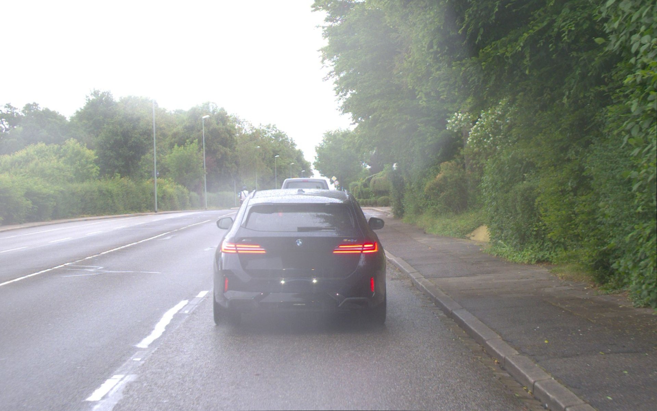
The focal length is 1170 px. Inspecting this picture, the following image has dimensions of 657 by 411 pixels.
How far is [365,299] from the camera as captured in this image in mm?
11706

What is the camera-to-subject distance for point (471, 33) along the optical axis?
14.2 m

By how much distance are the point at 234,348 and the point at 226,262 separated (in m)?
0.85

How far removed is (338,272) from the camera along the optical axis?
11.7 metres

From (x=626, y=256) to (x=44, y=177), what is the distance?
196ft

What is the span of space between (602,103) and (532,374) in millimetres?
5134

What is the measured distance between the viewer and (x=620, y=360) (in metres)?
9.42

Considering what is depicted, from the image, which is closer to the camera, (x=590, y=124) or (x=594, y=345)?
(x=594, y=345)

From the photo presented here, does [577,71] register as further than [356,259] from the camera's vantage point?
Yes

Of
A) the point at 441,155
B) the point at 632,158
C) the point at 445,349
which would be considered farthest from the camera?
the point at 441,155

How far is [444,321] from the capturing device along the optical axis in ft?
44.7

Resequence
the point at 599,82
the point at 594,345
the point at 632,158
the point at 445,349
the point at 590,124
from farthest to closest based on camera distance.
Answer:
the point at 590,124 > the point at 599,82 > the point at 632,158 > the point at 445,349 > the point at 594,345

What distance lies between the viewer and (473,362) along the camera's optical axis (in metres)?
10.5

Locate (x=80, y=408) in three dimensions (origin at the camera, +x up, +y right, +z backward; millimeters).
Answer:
(-1440, -1720, -8214)

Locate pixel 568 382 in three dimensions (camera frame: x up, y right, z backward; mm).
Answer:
(-1319, 1781, -8622)

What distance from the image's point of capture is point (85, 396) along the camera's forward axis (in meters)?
8.64

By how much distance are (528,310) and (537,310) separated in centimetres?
11

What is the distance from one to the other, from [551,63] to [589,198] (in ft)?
7.00

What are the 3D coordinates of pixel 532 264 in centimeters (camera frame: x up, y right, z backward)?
(-110, 364, -2070)

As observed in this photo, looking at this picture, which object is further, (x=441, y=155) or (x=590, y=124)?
(x=441, y=155)

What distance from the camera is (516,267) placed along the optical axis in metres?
20.2

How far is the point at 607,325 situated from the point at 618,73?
3034 millimetres

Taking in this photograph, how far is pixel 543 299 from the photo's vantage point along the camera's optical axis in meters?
14.8
